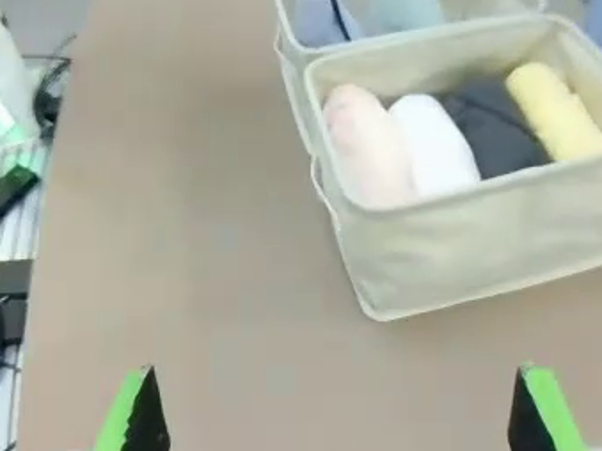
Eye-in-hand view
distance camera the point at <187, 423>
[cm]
52.7
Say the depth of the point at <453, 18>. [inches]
33.2
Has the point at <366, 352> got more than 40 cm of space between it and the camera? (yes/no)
Yes.
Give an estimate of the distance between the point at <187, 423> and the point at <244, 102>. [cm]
43.1
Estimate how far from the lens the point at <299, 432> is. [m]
0.510
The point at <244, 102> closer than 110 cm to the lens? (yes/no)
Yes.
